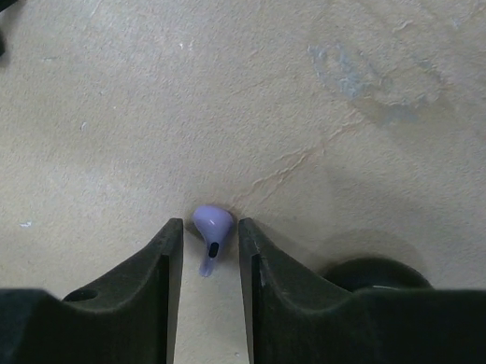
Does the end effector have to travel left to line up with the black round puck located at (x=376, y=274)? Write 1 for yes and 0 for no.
0
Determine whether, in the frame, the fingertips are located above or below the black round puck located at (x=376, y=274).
above
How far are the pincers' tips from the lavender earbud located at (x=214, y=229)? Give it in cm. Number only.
0.2
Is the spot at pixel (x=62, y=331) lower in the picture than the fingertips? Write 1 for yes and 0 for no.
1
